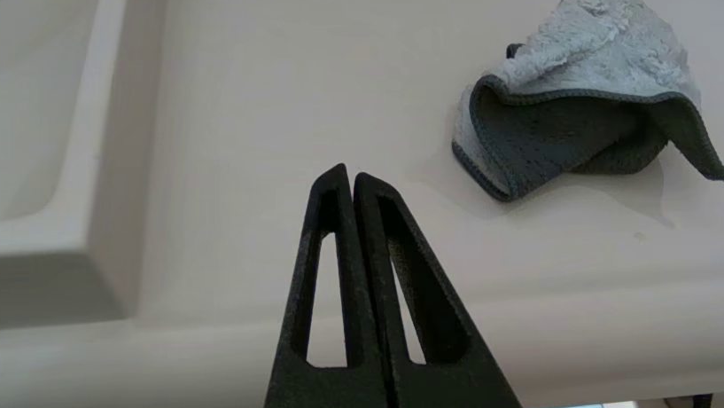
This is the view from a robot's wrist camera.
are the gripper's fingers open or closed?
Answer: closed, or very nearly
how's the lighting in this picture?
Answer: fairly dim and soft
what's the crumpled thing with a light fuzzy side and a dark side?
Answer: it looks like a cleaning cloth.
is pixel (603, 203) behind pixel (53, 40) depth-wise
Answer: No.
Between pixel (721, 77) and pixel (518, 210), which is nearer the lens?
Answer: pixel (518, 210)
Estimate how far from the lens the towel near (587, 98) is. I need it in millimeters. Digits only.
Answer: 270
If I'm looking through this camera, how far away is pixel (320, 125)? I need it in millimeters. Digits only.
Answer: 299
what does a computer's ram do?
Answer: it temporarily holds the data and programs the computer is using.
